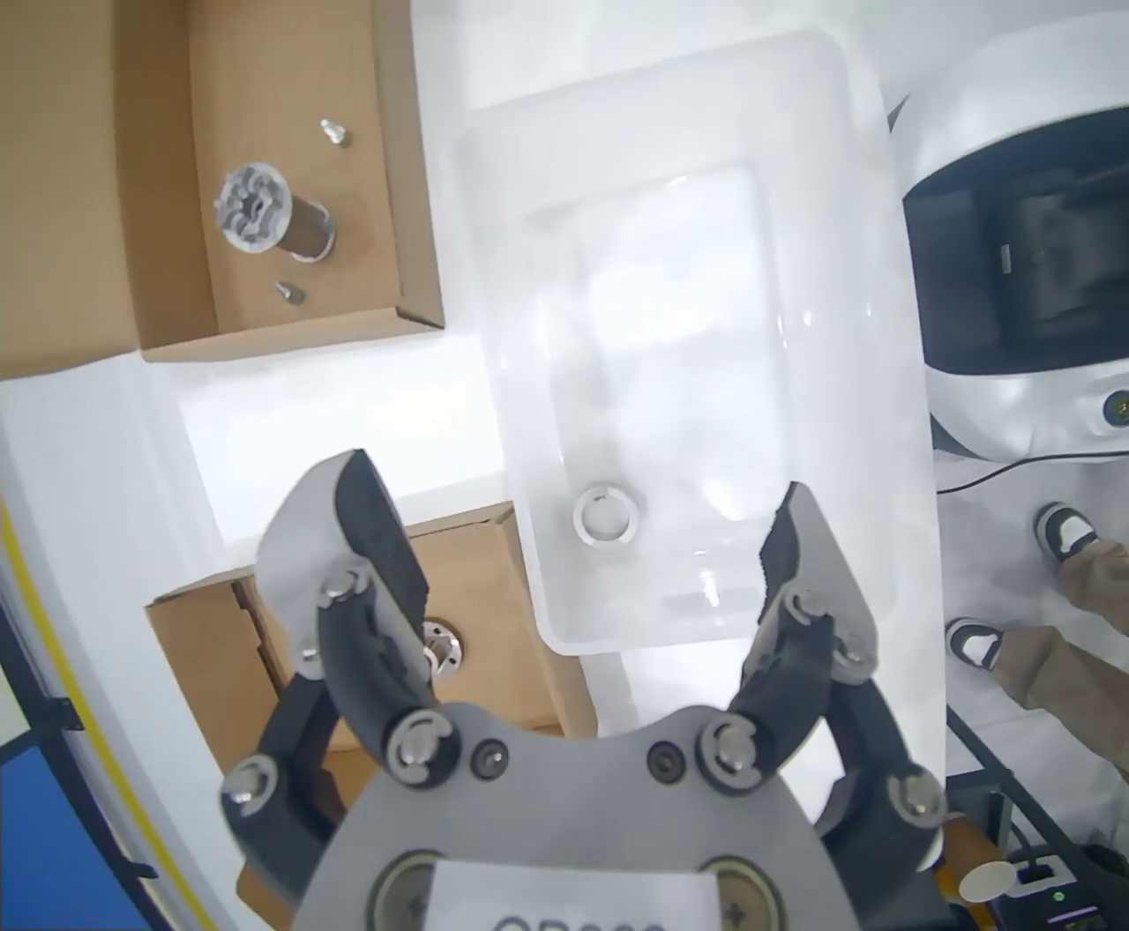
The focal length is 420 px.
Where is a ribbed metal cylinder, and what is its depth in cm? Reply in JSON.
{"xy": [263, 212], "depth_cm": 26.5}
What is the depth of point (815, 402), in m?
0.294
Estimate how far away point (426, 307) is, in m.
0.292
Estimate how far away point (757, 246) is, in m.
0.283
